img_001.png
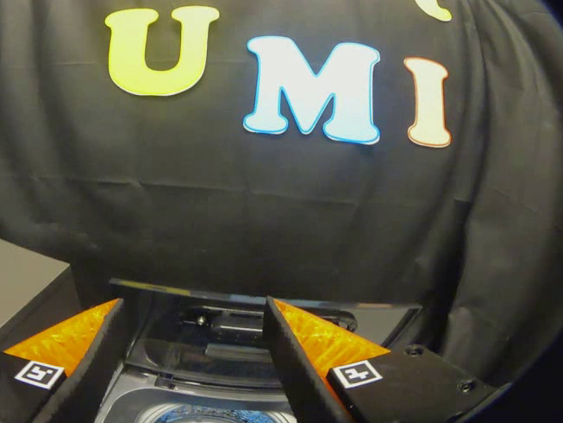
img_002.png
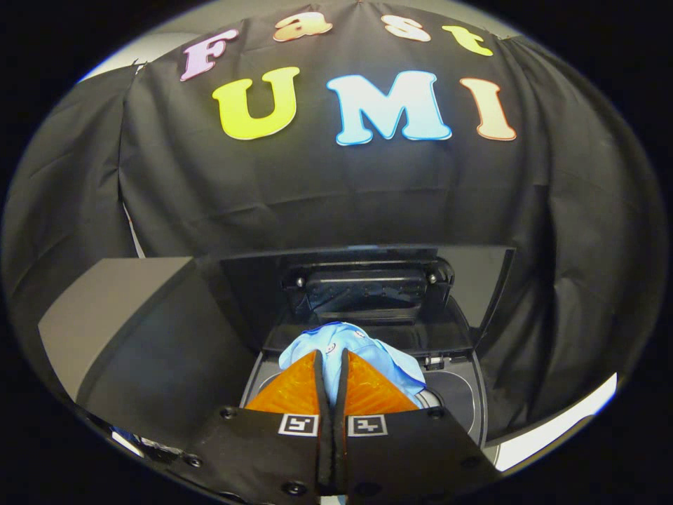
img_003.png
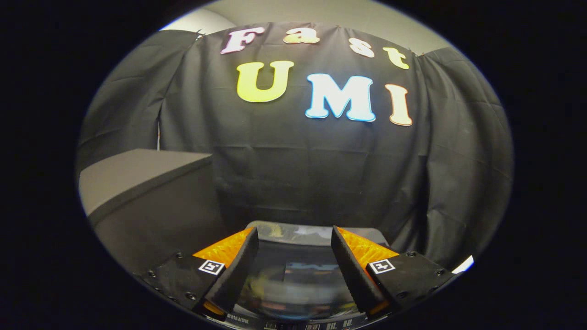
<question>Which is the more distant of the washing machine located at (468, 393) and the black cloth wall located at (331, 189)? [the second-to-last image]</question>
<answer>the black cloth wall</answer>
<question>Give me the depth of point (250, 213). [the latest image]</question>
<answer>Roughly 82.6 cm.</answer>
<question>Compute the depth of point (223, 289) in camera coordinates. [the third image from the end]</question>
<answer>About 85.4 cm from the camera.</answer>
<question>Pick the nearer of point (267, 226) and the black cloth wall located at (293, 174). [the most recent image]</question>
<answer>Closer: point (267, 226)</answer>
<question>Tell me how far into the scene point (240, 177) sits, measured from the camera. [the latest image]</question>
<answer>Close to 77.6 cm.</answer>
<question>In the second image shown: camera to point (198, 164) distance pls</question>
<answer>I'd say 65.7 cm.</answer>
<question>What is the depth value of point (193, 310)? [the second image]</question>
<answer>It's about 27.4 cm away.</answer>
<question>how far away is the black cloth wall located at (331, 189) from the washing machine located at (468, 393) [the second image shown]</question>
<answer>Estimated: 70.6 cm.</answer>
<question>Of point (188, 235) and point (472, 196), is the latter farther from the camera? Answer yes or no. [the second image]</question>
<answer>No.</answer>
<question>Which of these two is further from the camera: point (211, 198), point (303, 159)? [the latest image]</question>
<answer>Point (303, 159) is the more distant one.</answer>
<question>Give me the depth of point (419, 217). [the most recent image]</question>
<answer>Close to 66.6 cm.</answer>
